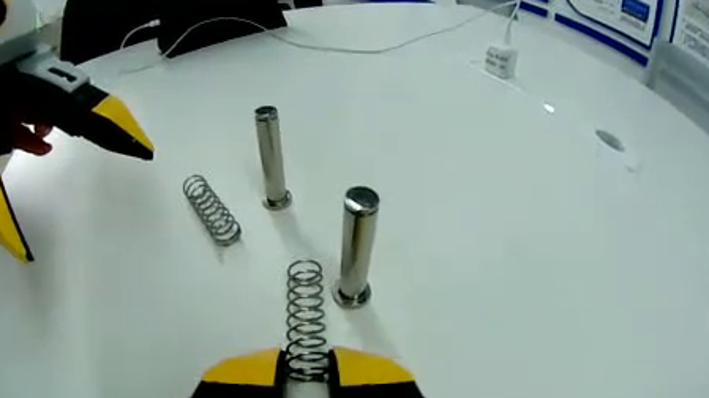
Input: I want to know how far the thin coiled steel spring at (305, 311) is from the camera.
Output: Around 5.4 inches
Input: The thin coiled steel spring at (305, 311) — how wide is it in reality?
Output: Around 0.7 inches
